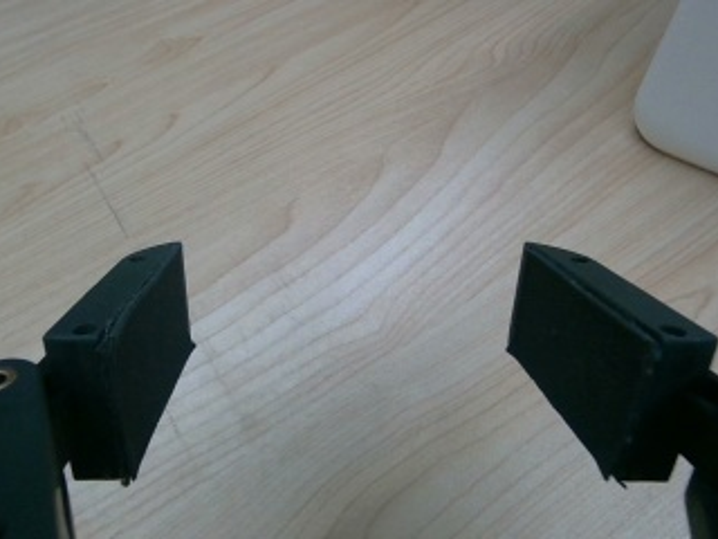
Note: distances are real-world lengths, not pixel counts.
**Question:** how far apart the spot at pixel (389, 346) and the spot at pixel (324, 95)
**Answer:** 6.0 inches

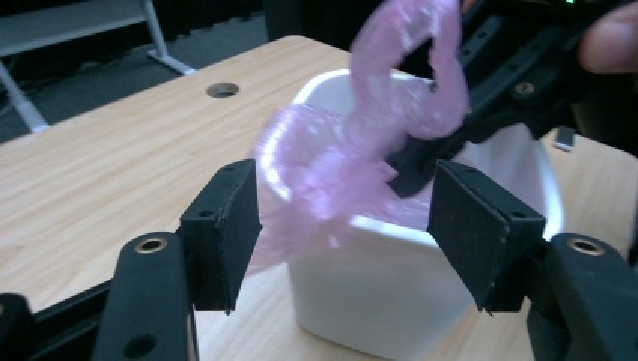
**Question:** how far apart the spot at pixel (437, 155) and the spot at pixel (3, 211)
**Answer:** 15.9 inches

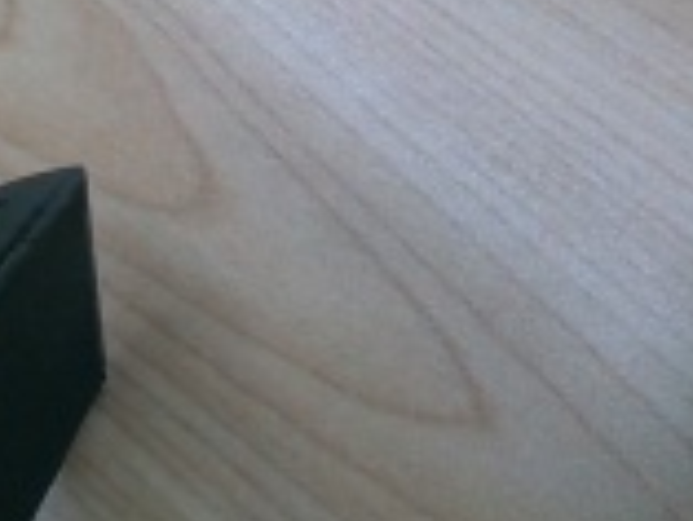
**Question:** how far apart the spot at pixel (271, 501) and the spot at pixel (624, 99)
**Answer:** 2.5 inches

